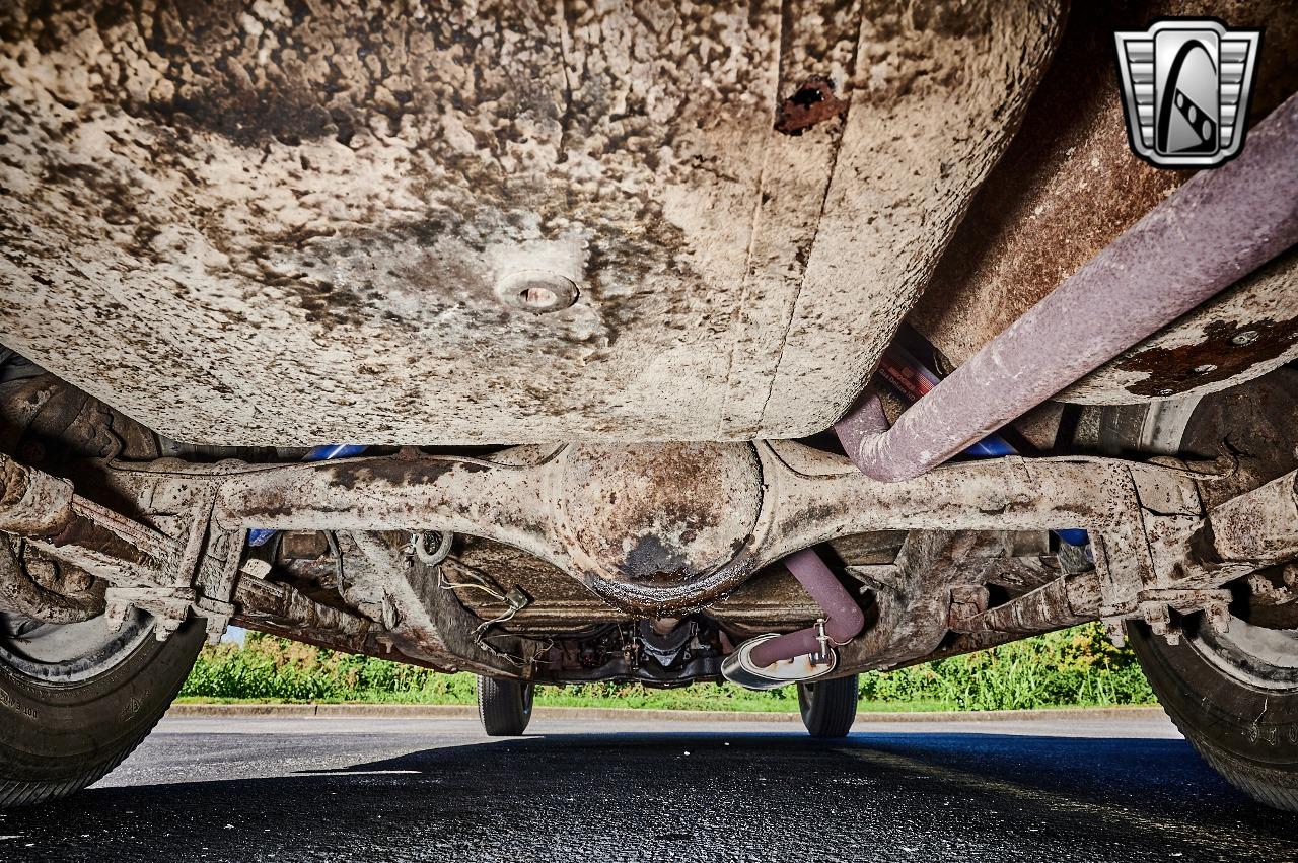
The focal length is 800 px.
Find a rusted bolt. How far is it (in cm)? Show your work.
Pixel: (536, 291)
Edge pixels: (496, 290), (575, 292)
Size in the image = √((575 - 496)² + (292 - 290)²) = 79 px
Physical size ≈ 5.5 cm
Depth = focal length · physical size / size in the image = 800 · 5.5 / 79 = 55.7 cm
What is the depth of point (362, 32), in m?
0.417
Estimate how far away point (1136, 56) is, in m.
0.492
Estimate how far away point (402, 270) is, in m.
0.537
